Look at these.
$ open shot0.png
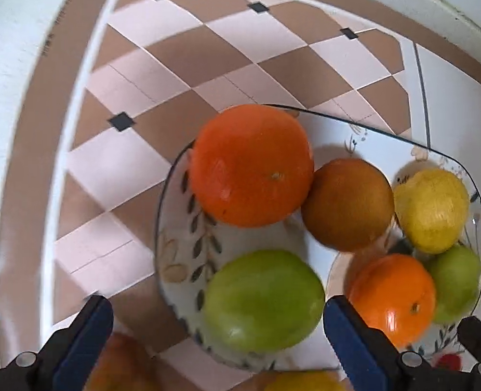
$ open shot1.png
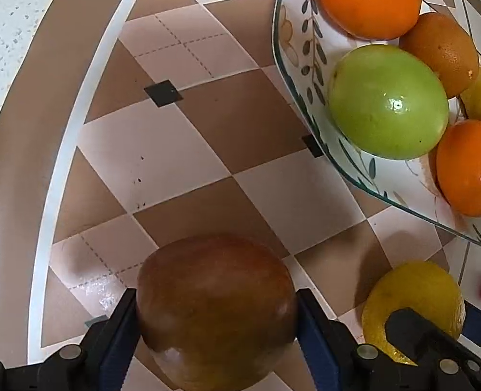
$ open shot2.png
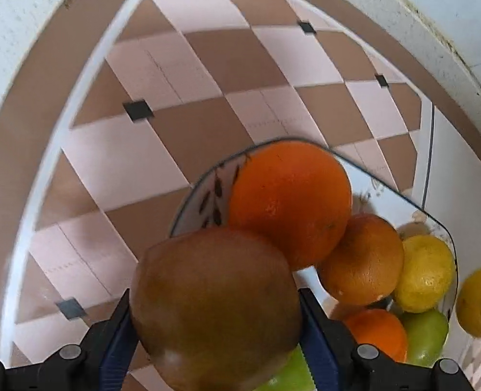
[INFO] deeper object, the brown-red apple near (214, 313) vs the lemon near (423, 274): lemon
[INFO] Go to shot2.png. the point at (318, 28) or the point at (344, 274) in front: point at (344, 274)
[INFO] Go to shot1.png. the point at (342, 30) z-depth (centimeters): 15.2
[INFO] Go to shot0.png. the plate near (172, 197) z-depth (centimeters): 15.7
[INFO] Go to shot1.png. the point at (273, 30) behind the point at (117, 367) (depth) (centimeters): 6.8
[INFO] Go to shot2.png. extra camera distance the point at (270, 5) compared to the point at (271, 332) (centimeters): 11.0
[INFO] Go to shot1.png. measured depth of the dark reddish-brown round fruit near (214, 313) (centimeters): 7.9
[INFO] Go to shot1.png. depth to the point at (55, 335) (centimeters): 12.4
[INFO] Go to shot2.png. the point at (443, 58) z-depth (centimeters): 23.0
